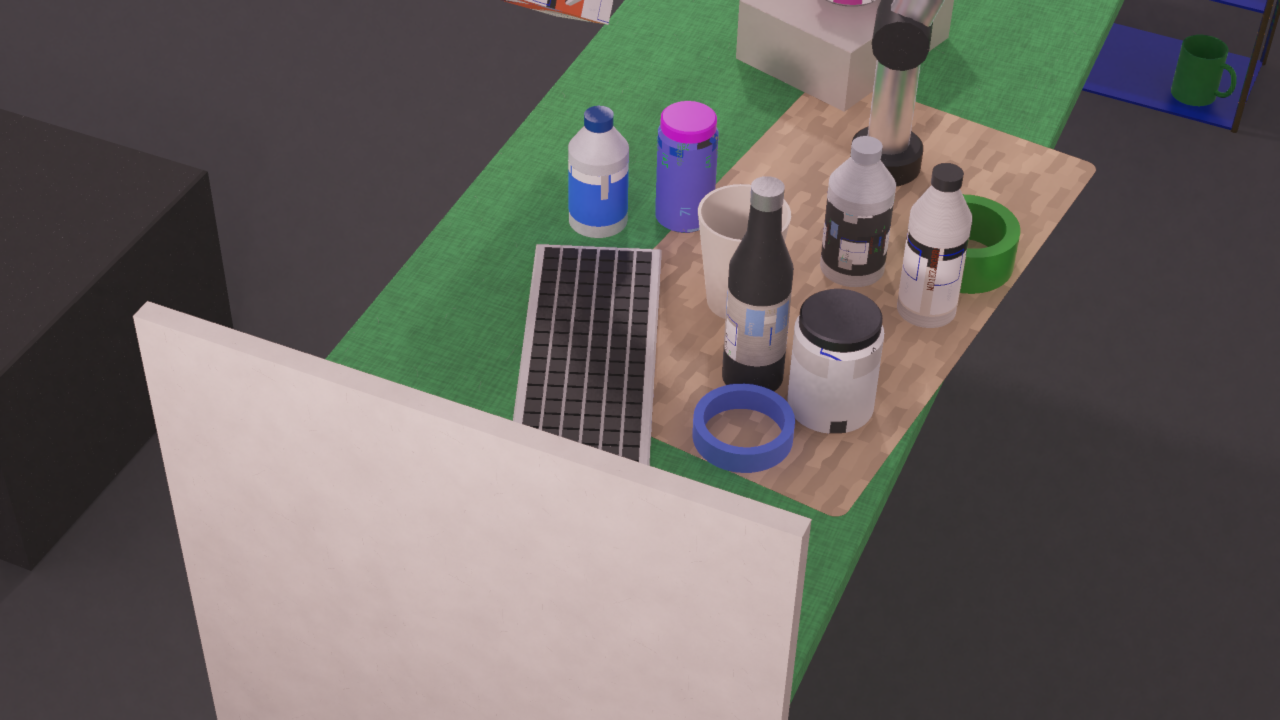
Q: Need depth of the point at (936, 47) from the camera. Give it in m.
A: 2.32 m
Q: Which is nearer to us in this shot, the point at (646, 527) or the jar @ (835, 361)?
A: The point at (646, 527)
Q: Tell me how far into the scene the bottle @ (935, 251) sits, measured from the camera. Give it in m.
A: 1.87 m
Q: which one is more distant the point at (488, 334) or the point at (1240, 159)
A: The point at (1240, 159)
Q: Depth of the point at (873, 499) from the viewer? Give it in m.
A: 1.77 m
